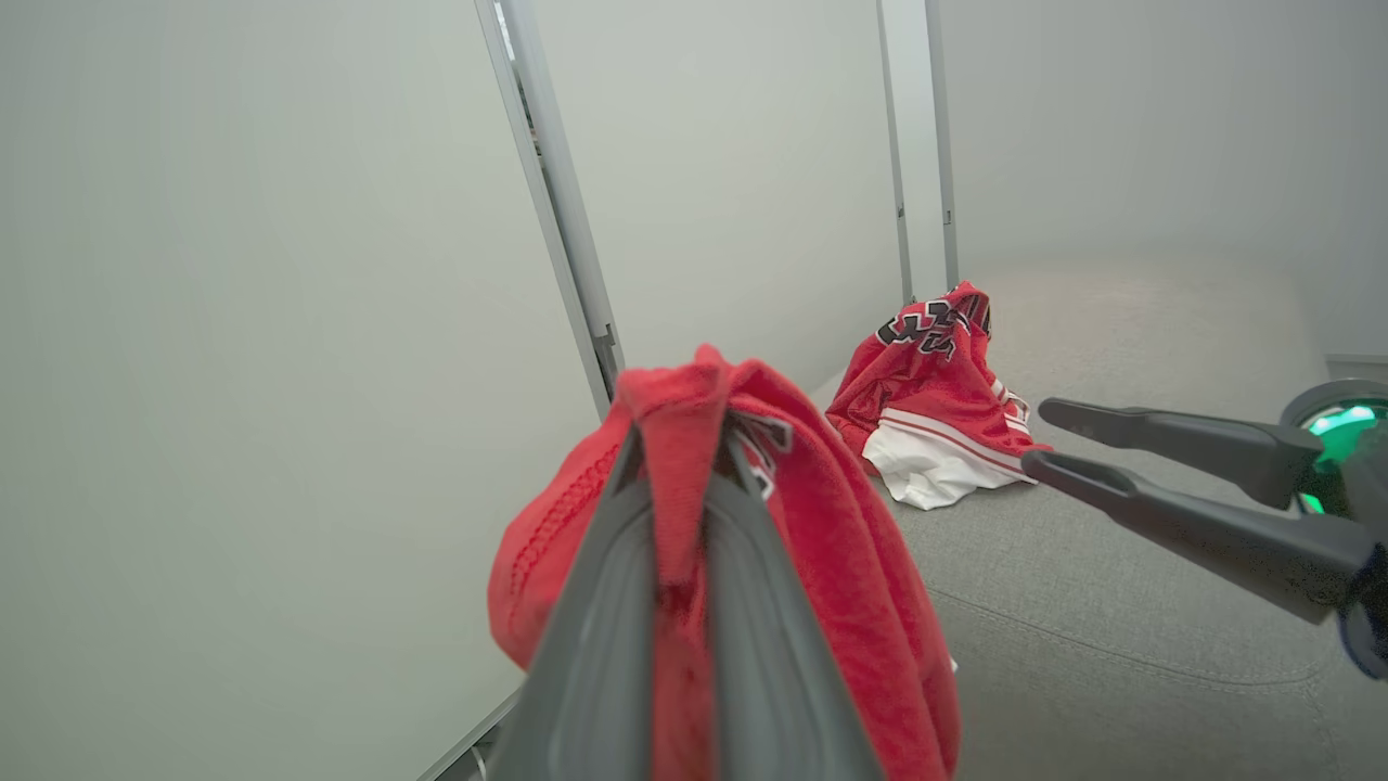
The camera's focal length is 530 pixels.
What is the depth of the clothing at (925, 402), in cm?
47.1
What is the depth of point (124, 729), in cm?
43.2
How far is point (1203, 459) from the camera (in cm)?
17.7
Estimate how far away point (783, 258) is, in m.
1.11
